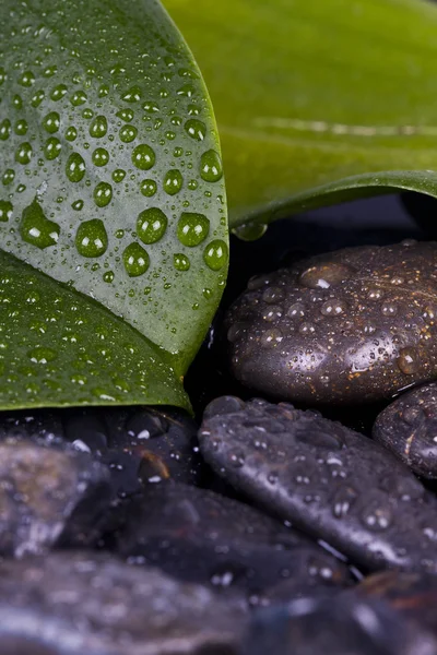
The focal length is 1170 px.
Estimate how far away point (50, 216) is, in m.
0.234
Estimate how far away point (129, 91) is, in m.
0.235
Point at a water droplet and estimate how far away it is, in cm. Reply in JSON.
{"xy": [325, 275], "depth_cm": 23.5}
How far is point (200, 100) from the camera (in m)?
0.231
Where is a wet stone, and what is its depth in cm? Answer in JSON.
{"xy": [223, 544], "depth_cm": 18.5}
